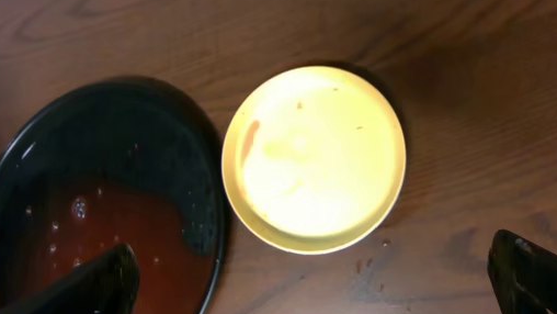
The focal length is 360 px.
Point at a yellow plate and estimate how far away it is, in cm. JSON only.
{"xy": [314, 146], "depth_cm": 37.1}
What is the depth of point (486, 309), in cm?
30.5
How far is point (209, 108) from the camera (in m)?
0.424
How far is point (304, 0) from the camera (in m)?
0.426
